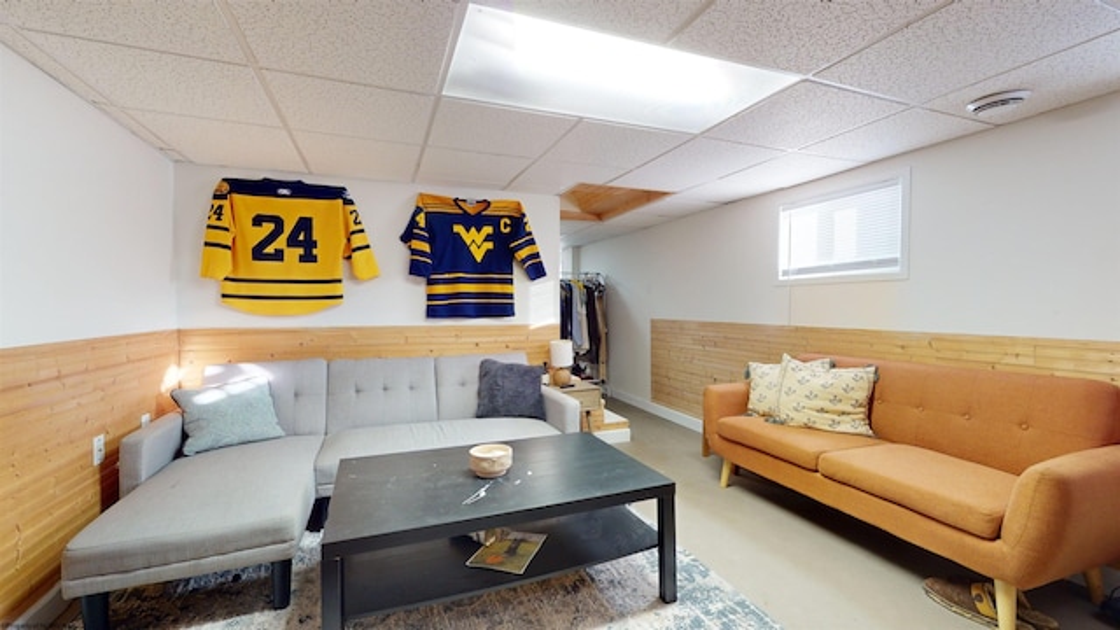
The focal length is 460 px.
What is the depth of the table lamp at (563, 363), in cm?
369.3
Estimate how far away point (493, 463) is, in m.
1.887
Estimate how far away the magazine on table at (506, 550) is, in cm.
180.6
